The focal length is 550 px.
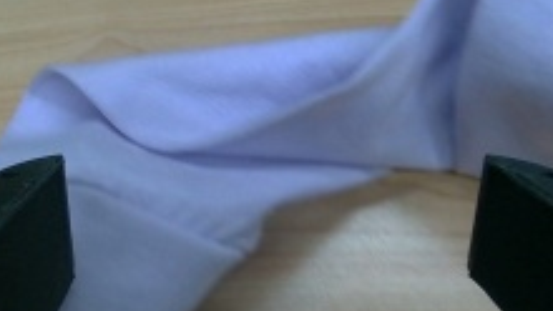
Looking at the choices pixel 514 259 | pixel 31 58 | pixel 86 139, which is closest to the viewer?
pixel 514 259

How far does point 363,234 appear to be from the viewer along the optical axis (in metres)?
0.15

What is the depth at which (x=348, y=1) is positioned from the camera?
0.19m

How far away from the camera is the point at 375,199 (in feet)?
0.51

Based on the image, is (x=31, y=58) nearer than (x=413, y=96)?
No

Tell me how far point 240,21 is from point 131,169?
0.09 meters

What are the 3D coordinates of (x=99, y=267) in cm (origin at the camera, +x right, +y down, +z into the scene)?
(-3.4, 2.1, 10.1)

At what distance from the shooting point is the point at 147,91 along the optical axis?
121 millimetres

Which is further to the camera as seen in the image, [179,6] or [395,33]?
[179,6]

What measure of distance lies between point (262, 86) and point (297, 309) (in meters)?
0.06

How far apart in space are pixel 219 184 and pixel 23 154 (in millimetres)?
41

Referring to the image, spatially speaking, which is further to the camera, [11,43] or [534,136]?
[11,43]

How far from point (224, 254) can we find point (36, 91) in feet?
0.19

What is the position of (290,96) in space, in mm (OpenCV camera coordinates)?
(3, -13, 123)

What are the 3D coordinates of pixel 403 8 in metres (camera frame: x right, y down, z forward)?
(0.042, -0.049, 0.189)

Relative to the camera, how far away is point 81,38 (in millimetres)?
179

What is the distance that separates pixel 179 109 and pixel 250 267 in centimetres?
4.9

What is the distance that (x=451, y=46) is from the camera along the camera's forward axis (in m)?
0.13

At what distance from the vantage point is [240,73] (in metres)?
0.12

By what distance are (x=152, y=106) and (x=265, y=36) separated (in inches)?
2.84

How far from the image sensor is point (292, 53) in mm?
125

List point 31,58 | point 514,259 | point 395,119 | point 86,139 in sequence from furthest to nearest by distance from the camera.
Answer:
point 31,58 → point 395,119 → point 86,139 → point 514,259

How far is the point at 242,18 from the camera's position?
18.5cm
